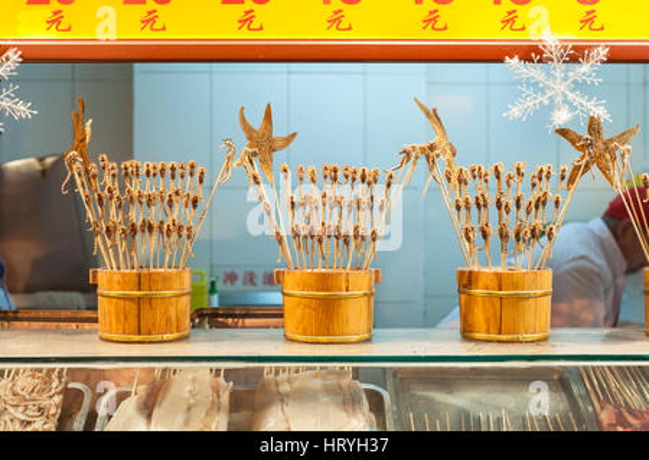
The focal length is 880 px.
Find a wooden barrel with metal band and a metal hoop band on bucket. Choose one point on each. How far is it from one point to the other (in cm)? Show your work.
Wooden barrel with metal band: at (328, 304), depth ≈ 132.2 cm
Metal hoop band on bucket: at (505, 293), depth ≈ 132.8 cm
Offset in the image plane ≈ 27.0 cm
Depth offset = 132.8 - 132.2 = 0.6 cm
Straight-line distance = √(offset in the image plane² + depth offset²) = √(27.0² + 0.6²) = 27.0 cm
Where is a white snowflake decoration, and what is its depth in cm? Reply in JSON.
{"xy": [558, 82], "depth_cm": 144.3}
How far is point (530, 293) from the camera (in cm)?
133.0
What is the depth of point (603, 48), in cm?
151.0
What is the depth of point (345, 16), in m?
1.54
